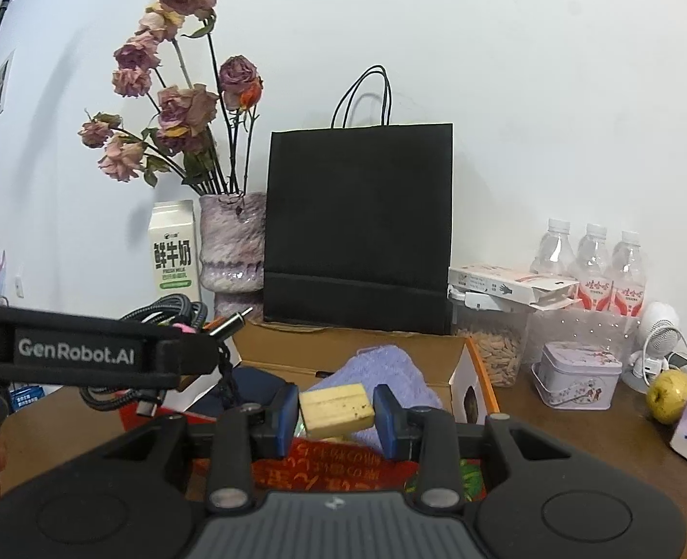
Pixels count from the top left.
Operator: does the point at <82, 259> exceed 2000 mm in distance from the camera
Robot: no
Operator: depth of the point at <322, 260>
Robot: It's roughly 471 mm from the lens.
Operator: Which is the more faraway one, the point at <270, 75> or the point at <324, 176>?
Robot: The point at <270, 75> sits farther back.
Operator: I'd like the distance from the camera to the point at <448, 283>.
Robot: Around 412 mm.
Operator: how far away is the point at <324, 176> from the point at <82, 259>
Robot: roughly 819 mm
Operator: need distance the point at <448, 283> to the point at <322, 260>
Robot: Roughly 163 mm in a straight line.
